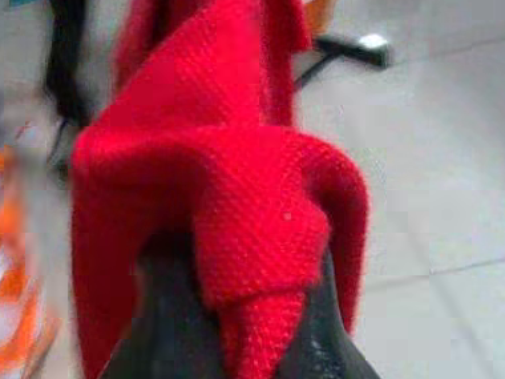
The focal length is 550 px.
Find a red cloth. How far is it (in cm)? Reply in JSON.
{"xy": [196, 150], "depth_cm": 7.4}
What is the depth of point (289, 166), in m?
0.07
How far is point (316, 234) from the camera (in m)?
0.07
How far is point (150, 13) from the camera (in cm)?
13.8
